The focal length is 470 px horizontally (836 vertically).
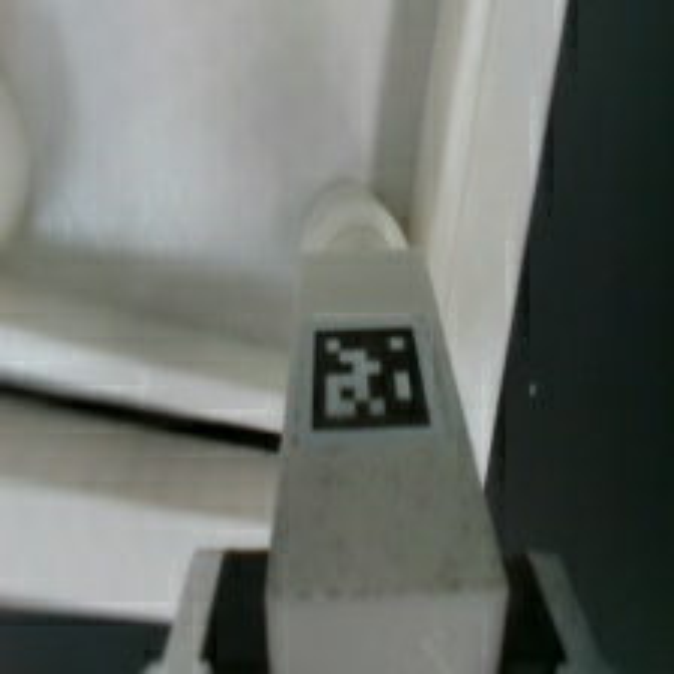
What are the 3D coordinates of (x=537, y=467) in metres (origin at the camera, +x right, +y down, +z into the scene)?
(0.075, 0.029, 0.182)

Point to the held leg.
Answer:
(368, 422)

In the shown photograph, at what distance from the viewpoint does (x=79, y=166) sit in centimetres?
14.3

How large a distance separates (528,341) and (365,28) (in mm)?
86

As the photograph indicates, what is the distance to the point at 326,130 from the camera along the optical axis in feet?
0.493

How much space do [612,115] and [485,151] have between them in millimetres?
64

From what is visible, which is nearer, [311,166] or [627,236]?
[311,166]

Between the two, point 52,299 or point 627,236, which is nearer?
point 52,299

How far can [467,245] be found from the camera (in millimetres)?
135

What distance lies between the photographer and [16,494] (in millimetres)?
132

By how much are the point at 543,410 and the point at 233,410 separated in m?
0.115

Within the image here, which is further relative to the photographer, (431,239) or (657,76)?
(657,76)

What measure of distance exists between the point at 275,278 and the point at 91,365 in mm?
55

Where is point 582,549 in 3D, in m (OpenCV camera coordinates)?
(0.096, 0.049, 0.191)

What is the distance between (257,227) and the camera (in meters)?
0.152

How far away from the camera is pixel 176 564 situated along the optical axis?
140 millimetres

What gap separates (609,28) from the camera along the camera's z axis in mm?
159

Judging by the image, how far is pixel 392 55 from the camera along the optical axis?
0.149 m
